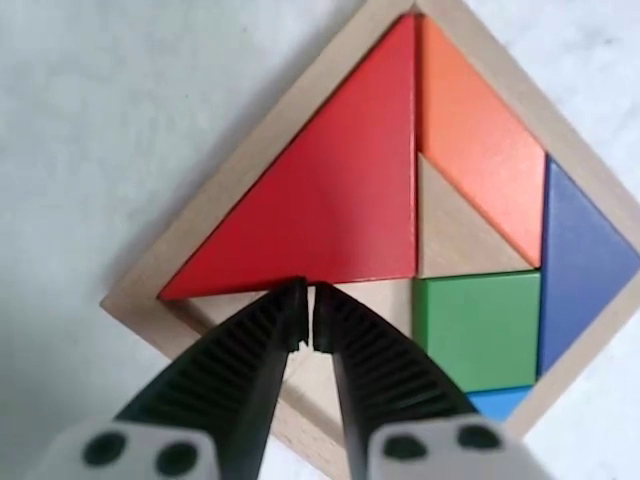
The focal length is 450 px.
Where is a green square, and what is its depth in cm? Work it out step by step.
Location: (475, 331)
Opposite edges: (473, 275), (483, 390)
Size in pixels = sqrt((483 - 473)**2 + (390 - 275)**2) = 115 px
Actual size ~ 3.5 cm
Distance = focal length * actual size / size in pixels = 450 * 3.5 / 115 = 13.7 cm
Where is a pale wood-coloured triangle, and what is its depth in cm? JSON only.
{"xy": [450, 235], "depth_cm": 12.5}
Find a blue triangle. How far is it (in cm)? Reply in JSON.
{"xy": [585, 260], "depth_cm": 13.2}
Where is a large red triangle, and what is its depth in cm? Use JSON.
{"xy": [330, 200], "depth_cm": 12.0}
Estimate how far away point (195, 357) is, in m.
0.095
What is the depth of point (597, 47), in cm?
13.3
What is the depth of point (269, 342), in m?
0.100
